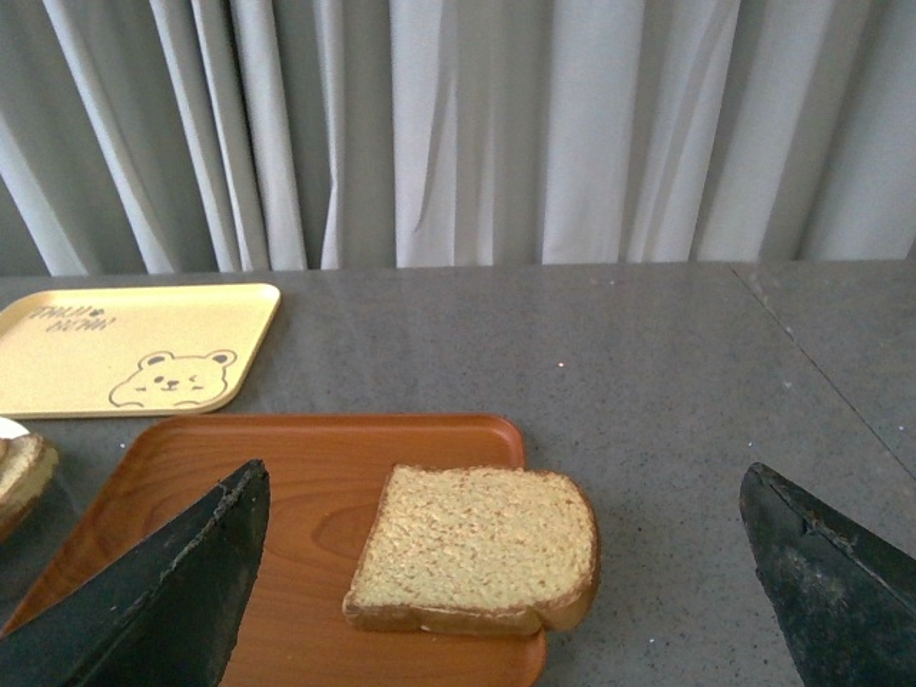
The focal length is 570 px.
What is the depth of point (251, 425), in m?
0.468
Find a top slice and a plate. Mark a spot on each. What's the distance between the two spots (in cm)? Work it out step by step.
Top slice: pixel (475, 550), depth ≈ 34.1 cm
Plate: pixel (329, 461), depth ≈ 43.7 cm
Gap in the image plane ≈ 11.4 cm
Depth gap = 43.7 − 34.1 = 9.6 cm
Distance = √(gap in the image plane² + depth gap²) = √(11.4² + 9.6²) = 14.9 cm
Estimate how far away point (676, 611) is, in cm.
33.5
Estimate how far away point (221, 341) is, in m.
0.581
